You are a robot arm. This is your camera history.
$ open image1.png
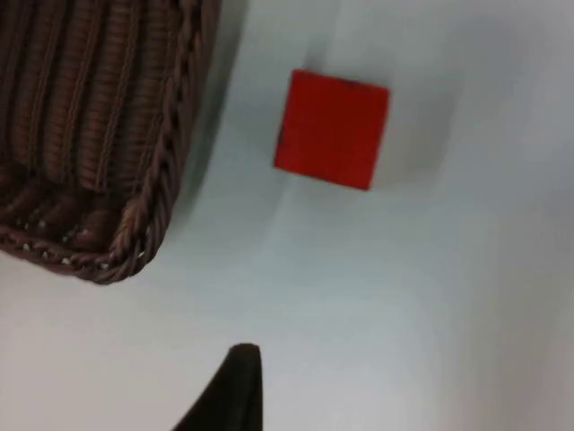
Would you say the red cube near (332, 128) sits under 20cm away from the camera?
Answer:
no
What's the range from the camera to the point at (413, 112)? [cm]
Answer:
about 30.0cm
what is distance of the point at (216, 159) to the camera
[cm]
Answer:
about 31.9cm
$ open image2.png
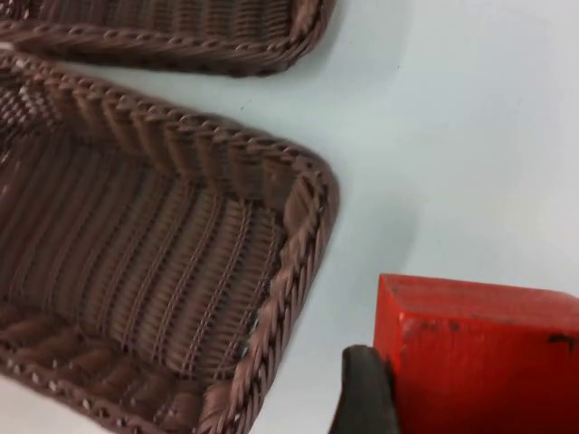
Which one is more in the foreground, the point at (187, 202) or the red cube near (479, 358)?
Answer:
the red cube near (479, 358)
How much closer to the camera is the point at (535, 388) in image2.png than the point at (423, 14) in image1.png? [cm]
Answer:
19.6cm
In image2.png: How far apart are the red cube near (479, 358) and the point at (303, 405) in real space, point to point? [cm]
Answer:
about 26.4cm
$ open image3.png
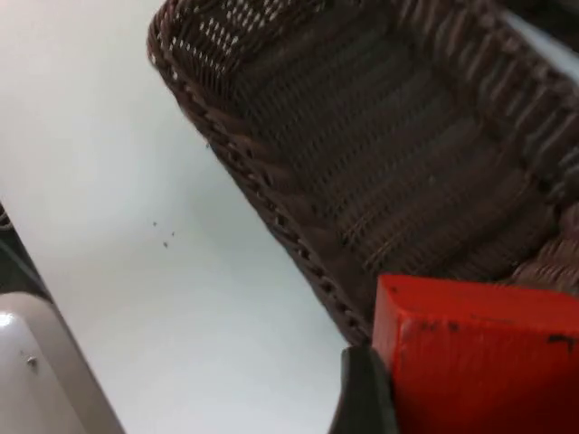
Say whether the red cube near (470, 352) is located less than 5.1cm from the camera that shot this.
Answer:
no
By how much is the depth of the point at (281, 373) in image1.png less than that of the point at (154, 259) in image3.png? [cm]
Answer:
5.3cm
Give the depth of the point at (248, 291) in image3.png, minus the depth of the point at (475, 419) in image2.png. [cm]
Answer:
25.7cm
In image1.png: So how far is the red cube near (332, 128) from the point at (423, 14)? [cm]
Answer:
about 9.4cm
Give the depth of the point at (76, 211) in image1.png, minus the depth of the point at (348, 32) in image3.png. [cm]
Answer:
-8.9cm
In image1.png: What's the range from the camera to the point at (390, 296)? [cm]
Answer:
about 30.5cm
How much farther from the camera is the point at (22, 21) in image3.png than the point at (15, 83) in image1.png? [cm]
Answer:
10.7cm
